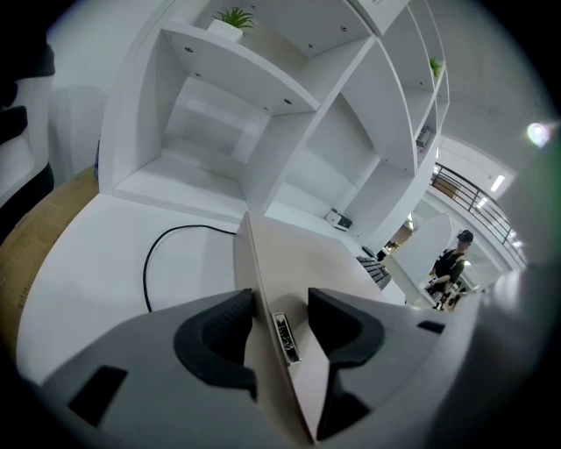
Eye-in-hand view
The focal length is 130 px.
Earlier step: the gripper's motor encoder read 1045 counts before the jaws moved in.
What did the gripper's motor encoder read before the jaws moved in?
1045 counts
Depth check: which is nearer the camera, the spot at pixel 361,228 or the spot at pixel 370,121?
The nearer one is the spot at pixel 370,121.
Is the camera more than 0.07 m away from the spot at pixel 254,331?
Yes.
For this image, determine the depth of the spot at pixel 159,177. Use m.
It's about 0.209 m away.
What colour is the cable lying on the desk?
The cable is black.
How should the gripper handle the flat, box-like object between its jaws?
Hold it firmly but gently, and keep it steady so that it doesn't slip or tip over.
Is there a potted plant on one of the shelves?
Yes, there is.
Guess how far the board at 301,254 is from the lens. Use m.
The camera is 0.145 m from the board at 301,254.
